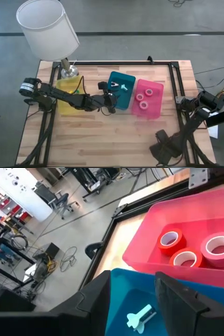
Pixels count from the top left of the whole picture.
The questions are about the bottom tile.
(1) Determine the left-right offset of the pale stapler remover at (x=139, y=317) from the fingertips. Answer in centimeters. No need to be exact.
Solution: I'd say 3 cm to the right.
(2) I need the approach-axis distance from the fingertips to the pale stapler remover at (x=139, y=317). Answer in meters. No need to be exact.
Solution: Around 0.14 m forward.
